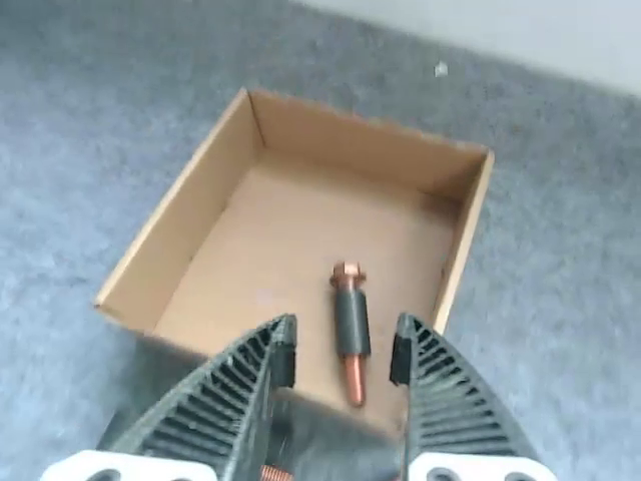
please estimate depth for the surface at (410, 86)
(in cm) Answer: Around 34.3 centimetres
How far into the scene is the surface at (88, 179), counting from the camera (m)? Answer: Around 0.311 metres
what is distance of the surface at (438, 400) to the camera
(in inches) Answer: Around 3.5 inches
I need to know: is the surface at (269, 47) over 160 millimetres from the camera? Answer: Yes
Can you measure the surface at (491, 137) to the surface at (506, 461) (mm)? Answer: Around 277 millimetres
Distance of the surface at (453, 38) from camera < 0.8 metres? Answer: Yes
